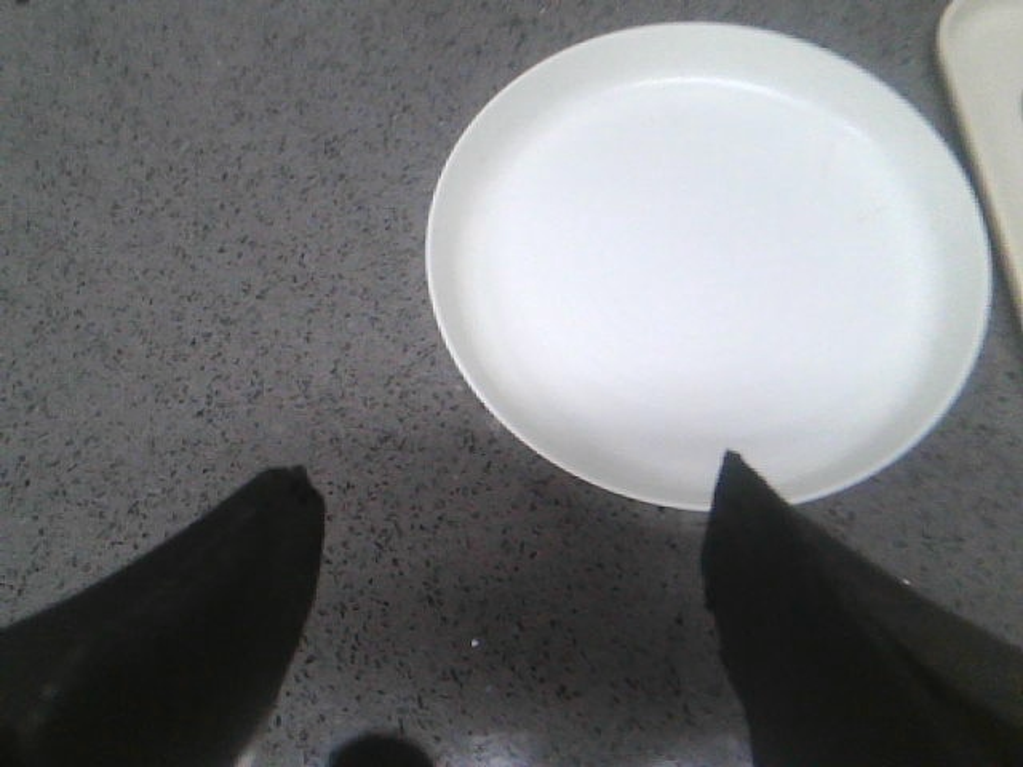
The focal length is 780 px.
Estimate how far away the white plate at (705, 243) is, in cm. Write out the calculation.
Actual size ~ 19.1 cm
Edge pixels: (430, 288), (986, 241)
Apparent size = sqrt((986 - 430)**2 + (288 - 241)**2) = 558 px
Distance = focal length * actual size / apparent size = 780 * 19.1 / 558 = 26.7 cm
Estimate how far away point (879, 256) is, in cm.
27.9
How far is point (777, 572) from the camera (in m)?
0.09
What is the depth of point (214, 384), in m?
0.28
